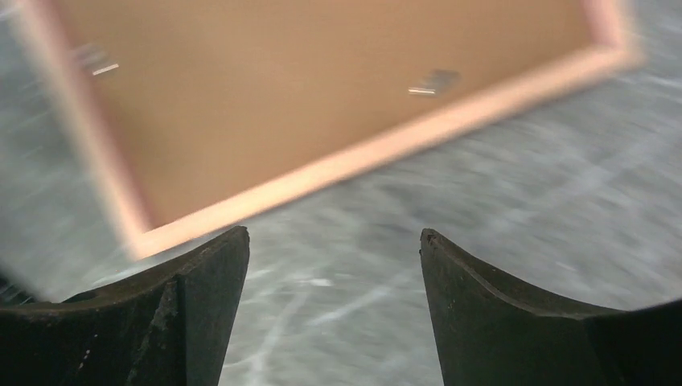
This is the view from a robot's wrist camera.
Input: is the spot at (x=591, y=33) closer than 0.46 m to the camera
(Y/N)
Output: Y
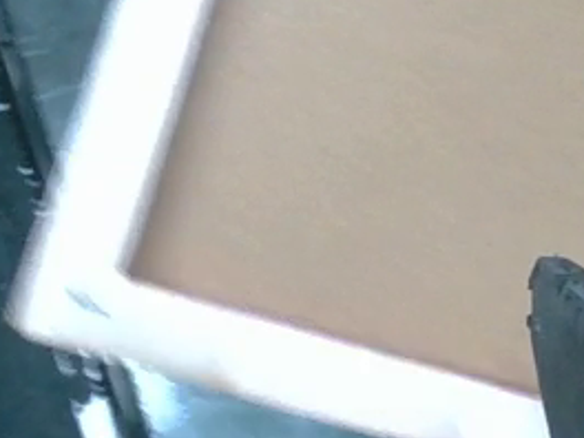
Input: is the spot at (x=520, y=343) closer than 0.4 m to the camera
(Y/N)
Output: Y
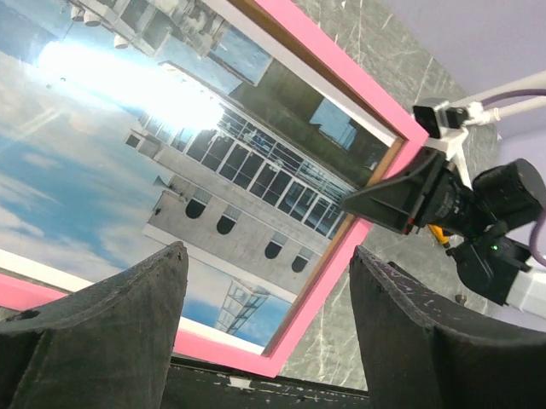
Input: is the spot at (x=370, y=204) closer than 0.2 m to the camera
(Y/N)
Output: N
